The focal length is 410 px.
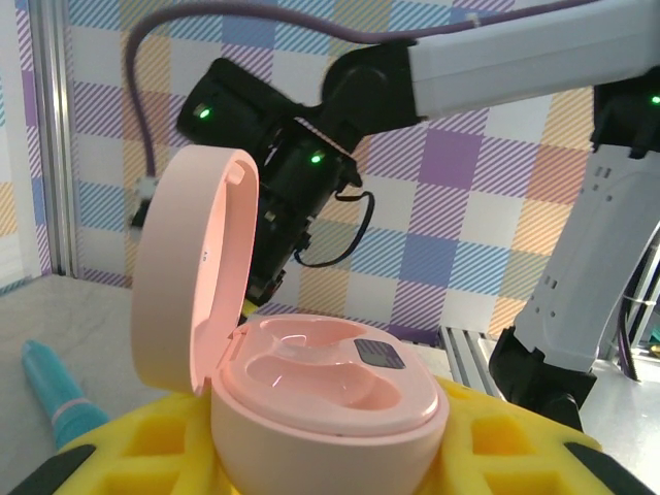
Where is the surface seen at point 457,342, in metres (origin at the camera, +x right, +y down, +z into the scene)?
(0.228, 0.161, 0.690)

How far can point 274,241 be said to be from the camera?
0.30m

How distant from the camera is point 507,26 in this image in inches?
10.75

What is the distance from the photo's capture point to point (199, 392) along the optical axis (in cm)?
7.0

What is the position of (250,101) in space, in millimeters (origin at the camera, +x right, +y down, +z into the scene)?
(-53, -105, 289)

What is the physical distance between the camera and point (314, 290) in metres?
0.76

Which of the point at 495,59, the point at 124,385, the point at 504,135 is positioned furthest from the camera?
the point at 504,135

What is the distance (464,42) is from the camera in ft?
0.89

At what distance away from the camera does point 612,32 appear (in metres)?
0.27

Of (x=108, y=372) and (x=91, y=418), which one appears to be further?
(x=108, y=372)

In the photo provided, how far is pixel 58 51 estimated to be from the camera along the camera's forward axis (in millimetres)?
678

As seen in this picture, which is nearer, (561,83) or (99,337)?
(561,83)

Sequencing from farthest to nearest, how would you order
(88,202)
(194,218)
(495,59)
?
1. (88,202)
2. (495,59)
3. (194,218)

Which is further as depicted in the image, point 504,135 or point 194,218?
point 504,135

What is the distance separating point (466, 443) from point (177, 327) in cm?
4.8

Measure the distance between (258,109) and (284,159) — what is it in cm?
3.9

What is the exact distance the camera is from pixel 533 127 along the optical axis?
0.63 m

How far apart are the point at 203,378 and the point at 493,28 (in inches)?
11.78

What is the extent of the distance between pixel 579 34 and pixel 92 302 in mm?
712

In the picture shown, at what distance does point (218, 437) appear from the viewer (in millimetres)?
64

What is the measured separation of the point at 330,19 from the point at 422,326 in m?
0.54

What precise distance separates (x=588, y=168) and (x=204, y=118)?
324 millimetres

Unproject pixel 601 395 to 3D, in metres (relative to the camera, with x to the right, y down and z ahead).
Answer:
(0.408, 0.216, 0.589)
